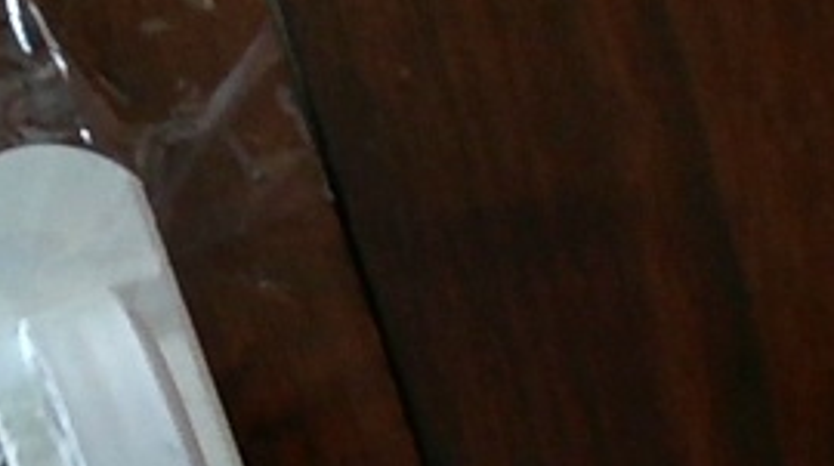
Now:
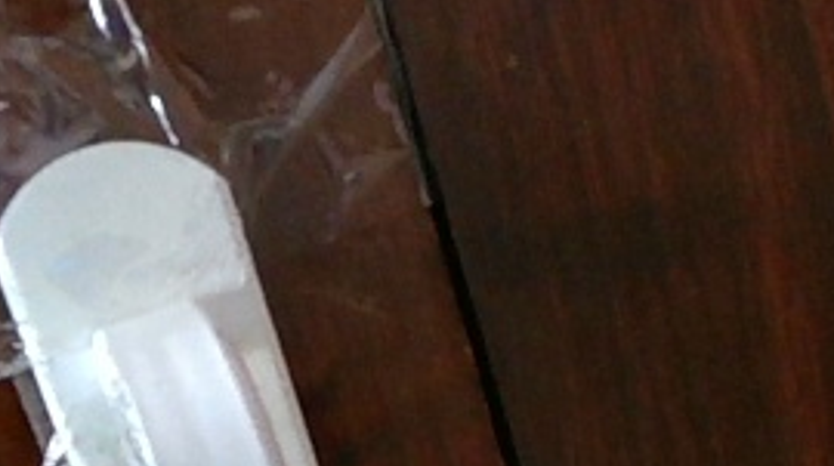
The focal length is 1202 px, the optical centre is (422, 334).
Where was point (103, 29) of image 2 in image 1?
[22, 42]
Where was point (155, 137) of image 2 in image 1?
[73, 140]
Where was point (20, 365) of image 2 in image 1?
out of view
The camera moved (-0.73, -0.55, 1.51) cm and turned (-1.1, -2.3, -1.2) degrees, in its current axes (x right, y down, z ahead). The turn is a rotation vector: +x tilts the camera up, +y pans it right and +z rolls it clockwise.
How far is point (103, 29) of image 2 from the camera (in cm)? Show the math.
Same point in image 1: (22, 42)
Lens distortion: small
Corrected for the turn = (22, 42) rotated by (1.1, 2.3, 1.2) degrees = (79, 13)
Disparity in x = 79 - 103 = -24 px
Pixels from centre = 79 - 422 = -343 px
Depth = (focal length · move right - pixels from centre · move ahead) / disparity = (1202 · (-0.73) - (-343) · 1.51) / (-24) = (-877.46 - (-517.93)) / (-24) = -359.53 / (-24) = 15.0 cm
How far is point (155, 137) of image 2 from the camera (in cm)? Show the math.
Same point in image 1: (73, 140)
Lens distortion: small
Corrected for the turn = (73, 140) rotated by (1.1, 2.3, 1.2) degrees = (128, 112)
Disparity in x = 128 - 155 = -27 px
Pixels from centre = 128 - 422 = -294 px
Depth = (focal length · move right - pixels from centre · move ahead) / disparity = (1202 · (-0.73) - (-294) · 1.51) / (-27) = (-877.46 - (-443.94)) / (-27) = -433.52 / (-27) = 16.1 cm
